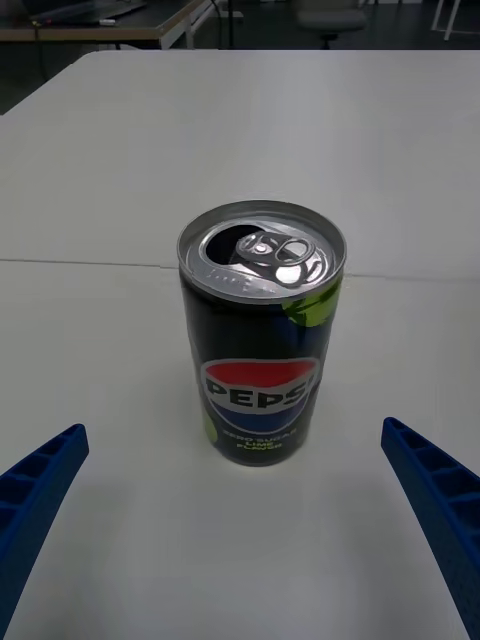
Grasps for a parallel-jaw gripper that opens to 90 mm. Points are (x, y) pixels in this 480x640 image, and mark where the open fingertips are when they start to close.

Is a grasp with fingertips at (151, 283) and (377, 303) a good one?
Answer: Yes

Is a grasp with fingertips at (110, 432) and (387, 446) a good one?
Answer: No

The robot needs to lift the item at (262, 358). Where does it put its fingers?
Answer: [[158, 308], [362, 314]]

